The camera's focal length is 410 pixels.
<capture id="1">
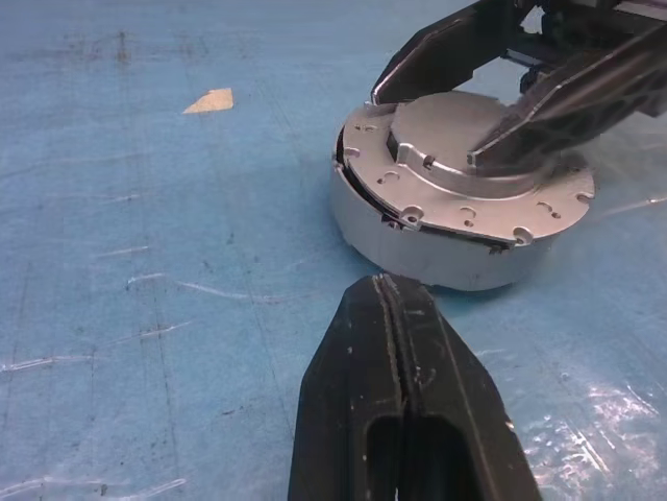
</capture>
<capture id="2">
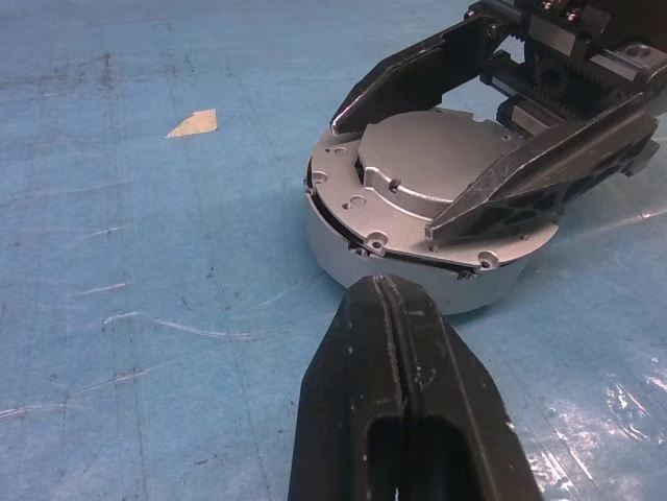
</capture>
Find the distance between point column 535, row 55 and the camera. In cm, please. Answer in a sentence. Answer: The camera sees point column 535, row 55 at a depth of 15.1 cm.
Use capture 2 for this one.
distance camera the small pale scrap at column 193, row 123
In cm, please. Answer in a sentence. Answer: The small pale scrap at column 193, row 123 appears at a camera distance of 23.7 cm.
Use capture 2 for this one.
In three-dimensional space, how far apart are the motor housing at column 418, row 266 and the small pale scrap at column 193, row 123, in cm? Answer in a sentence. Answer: The motor housing at column 418, row 266 and the small pale scrap at column 193, row 123 are 17.1 cm apart.
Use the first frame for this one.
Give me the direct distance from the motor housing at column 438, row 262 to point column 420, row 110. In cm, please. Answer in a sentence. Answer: The segment joining the motor housing at column 438, row 262 and point column 420, row 110 has a length of 6.2 cm.
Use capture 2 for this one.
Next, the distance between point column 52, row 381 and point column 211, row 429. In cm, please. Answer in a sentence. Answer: A string stretched from point column 52, row 381 to point column 211, row 429 would measure 5.7 cm.
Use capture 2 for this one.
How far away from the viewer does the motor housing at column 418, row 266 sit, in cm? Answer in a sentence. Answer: The motor housing at column 418, row 266 lies at roughly 13.3 cm from the camera.
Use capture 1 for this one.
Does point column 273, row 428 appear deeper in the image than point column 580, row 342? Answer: No.
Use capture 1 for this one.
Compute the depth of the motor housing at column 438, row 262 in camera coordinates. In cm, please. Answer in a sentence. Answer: Relative to the camera, the motor housing at column 438, row 262 sits at a depth of 14.4 cm.
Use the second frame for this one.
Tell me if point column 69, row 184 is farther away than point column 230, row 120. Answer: No.
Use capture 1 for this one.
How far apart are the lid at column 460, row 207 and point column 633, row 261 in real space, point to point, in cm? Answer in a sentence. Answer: A string stretched from the lid at column 460, row 207 to point column 633, row 261 would measure 10.6 cm.
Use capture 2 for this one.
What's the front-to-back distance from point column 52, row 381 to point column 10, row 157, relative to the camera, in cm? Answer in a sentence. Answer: How much farther point column 10, row 157 is than point column 52, row 381 from the camera: 7.7 cm.
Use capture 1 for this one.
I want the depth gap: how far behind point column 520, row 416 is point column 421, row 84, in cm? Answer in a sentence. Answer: Along the optical axis, point column 421, row 84 is offset behind point column 520, row 416 by 4.2 cm.
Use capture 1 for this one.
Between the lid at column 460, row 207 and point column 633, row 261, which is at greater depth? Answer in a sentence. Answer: For the lid at column 460, row 207 versus point column 633, row 261, the deeper object is point column 633, row 261.
